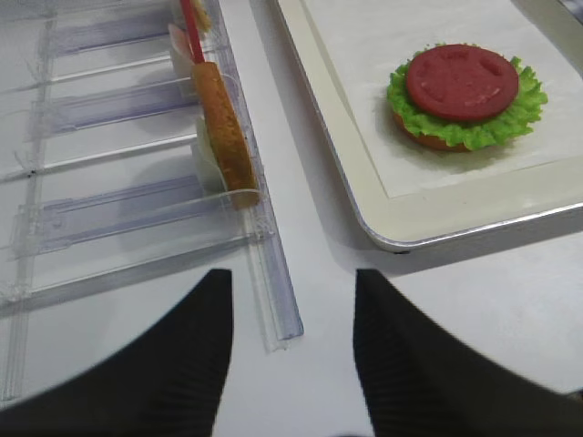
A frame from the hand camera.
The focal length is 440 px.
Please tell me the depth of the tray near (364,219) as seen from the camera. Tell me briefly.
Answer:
Around 0.306 m.
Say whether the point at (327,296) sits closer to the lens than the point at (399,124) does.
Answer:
yes
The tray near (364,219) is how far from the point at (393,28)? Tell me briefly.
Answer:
approx 0.226 m
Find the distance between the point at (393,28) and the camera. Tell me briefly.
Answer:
Maybe 0.435 m.
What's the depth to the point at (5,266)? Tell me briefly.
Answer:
The point at (5,266) sits about 0.319 m away.
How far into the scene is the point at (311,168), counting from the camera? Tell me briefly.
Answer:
0.357 m from the camera.
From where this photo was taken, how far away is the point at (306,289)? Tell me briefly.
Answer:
It's about 0.304 m away.
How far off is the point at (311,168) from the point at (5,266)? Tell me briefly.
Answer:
Roughly 0.234 m.
